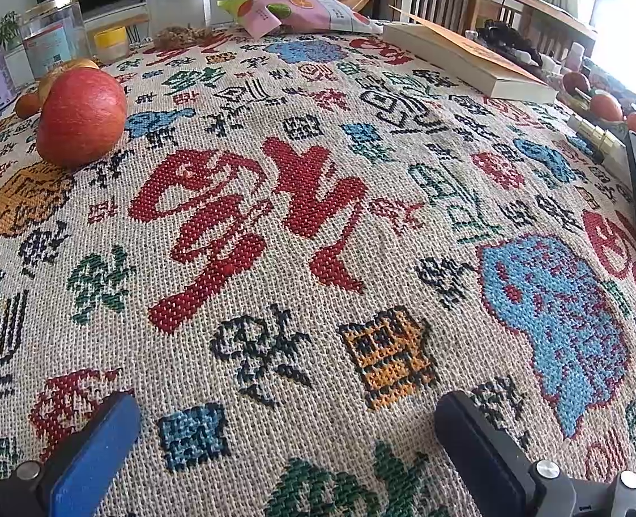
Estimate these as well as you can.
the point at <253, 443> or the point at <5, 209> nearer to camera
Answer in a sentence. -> Pretty sure it's the point at <253, 443>.
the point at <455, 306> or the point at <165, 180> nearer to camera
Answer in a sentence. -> Pretty sure it's the point at <455, 306>.
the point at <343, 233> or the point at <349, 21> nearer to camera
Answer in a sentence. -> Pretty sure it's the point at <343, 233>.
